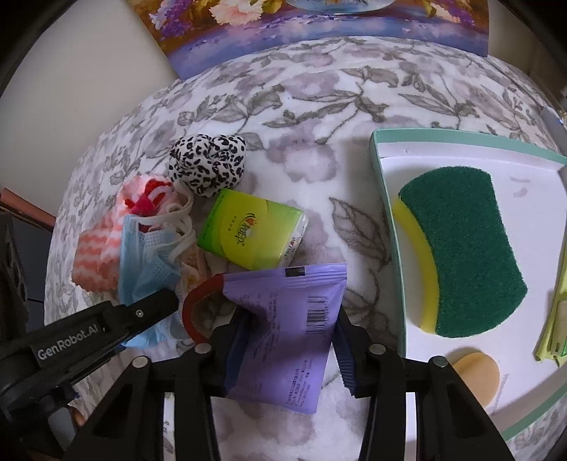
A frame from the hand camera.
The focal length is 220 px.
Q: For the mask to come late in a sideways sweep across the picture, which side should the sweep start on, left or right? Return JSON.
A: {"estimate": "right"}
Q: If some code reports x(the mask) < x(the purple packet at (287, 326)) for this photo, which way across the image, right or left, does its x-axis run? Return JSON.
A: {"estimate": "right"}
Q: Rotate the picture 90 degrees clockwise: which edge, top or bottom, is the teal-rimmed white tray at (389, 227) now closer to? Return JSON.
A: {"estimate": "bottom"}
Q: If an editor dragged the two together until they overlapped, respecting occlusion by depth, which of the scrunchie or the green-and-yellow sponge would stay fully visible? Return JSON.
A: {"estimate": "the green-and-yellow sponge"}
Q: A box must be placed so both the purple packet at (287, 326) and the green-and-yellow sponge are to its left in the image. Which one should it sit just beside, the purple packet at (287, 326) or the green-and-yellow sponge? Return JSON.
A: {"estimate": "the green-and-yellow sponge"}
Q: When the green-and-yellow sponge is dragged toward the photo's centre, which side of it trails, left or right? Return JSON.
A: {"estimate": "right"}
